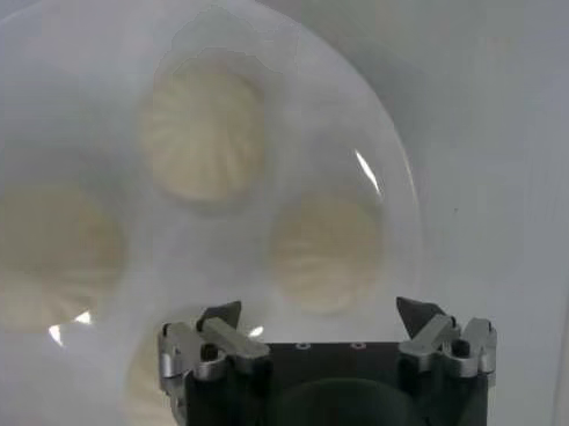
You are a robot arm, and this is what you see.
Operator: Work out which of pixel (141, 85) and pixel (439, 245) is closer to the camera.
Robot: pixel (141, 85)
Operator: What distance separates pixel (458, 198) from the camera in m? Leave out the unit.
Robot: 0.310
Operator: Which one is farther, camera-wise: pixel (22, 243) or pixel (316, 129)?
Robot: pixel (316, 129)
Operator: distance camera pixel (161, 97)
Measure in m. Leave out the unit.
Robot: 0.240
